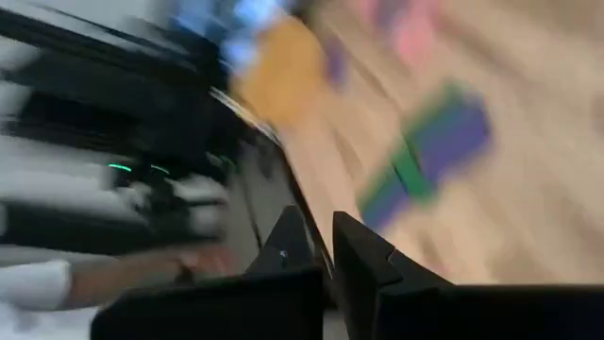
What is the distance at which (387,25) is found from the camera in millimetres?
429

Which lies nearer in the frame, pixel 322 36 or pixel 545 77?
pixel 545 77

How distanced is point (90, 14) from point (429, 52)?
328.5 centimetres

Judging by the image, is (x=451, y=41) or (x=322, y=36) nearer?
(x=451, y=41)

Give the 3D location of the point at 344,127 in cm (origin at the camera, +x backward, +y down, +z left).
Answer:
(-47.7, -6.7, -5.8)

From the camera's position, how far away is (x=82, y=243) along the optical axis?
9.066 ft

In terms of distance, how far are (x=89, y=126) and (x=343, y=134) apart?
270.7cm

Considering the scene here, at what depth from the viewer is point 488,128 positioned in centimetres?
29.5

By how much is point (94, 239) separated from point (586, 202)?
340.6 centimetres

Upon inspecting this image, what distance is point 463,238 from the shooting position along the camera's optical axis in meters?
0.300

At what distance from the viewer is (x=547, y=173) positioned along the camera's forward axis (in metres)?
0.251

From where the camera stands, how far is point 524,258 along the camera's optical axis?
0.255m

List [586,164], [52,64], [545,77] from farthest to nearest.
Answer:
1. [52,64]
2. [545,77]
3. [586,164]

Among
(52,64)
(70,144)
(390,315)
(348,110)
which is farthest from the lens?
(70,144)

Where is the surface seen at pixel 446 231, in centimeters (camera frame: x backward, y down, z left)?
(-31.5, 6.3, -14.3)

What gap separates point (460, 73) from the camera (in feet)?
1.076

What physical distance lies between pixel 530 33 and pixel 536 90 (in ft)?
0.180

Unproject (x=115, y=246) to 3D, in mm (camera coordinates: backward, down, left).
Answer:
(-2884, 716, 1821)

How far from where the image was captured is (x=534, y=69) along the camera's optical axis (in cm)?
27.0

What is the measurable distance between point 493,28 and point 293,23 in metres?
0.376

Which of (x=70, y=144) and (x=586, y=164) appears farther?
(x=70, y=144)

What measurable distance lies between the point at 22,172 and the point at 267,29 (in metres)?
2.829

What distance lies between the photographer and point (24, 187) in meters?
2.430
